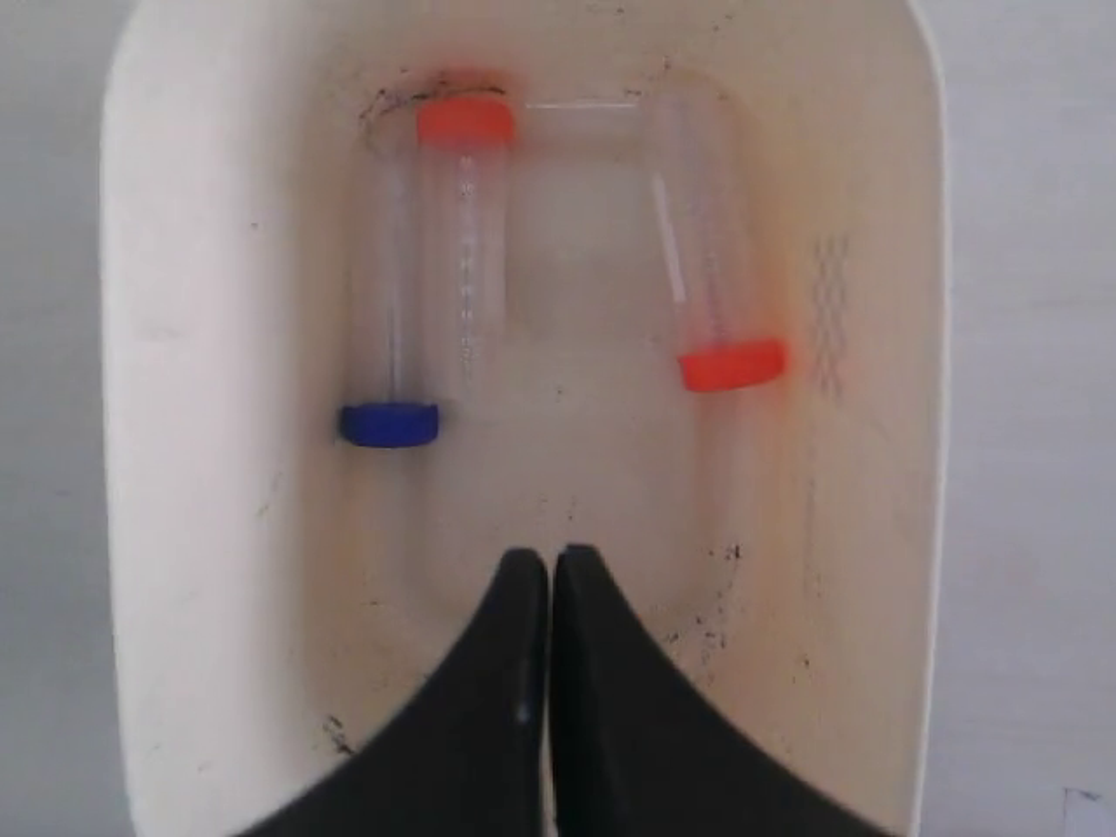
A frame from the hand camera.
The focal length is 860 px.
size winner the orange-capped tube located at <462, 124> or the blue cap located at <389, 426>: the orange-capped tube
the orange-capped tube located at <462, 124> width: 3 centimetres
